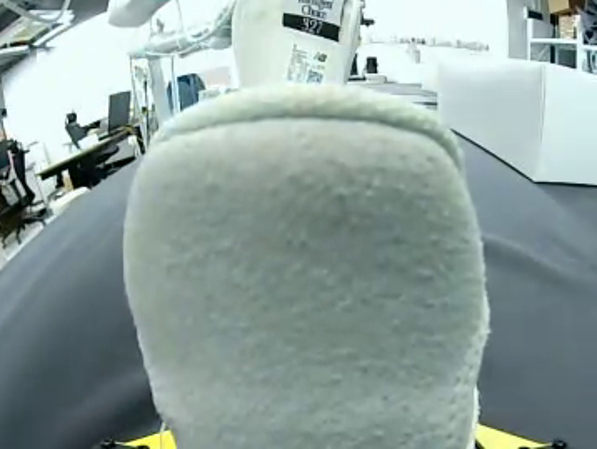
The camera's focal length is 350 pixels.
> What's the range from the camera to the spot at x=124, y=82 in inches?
160.9
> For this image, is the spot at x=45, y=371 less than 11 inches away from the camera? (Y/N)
Y
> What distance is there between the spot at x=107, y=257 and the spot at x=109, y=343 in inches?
5.1
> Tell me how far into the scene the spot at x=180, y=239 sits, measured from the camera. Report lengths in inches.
2.0
